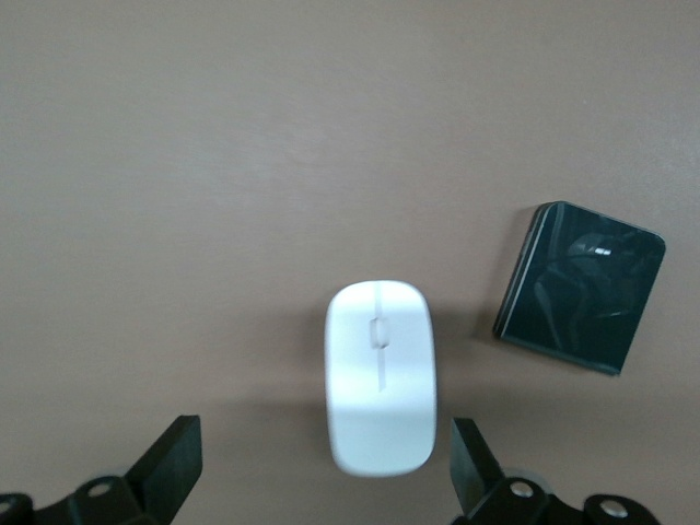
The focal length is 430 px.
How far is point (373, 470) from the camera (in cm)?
24.1
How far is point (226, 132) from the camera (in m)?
0.236
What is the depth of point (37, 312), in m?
0.242
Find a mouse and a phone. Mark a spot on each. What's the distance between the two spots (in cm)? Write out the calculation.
Mouse: pixel (378, 374), depth ≈ 23.4 cm
Phone: pixel (583, 288), depth ≈ 23.3 cm
Difference in the image plane ≈ 12.3 cm
Depth difference = 23.4 - 23.3 = 0.1 cm
Straight-line distance = √(difference in the image plane² + depth difference²) = √(12.3² + 0.1²) = 12.3 cm
